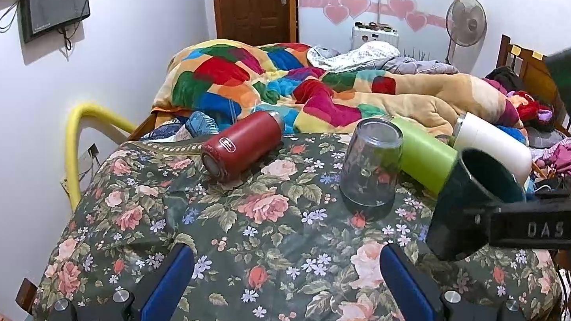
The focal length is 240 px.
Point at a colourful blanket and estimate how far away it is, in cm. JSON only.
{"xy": [271, 79], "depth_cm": 85.3}
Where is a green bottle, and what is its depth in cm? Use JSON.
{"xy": [425, 158], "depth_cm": 26.4}
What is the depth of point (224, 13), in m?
2.233
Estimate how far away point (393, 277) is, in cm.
9.4
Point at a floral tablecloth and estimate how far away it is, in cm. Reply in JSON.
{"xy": [247, 241], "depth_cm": 25.1}
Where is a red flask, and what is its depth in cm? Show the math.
Pixel: (243, 146)
Opposite edges: (232, 125), (254, 162)
Span in the image = √((254 - 232)² + (162 - 125)²) = 43 px
Physical span ≈ 5.7 cm
Depth = focal length × physical span / span in the image = 240 × 5.7 / 43 = 31.8 cm
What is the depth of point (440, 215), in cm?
15.8
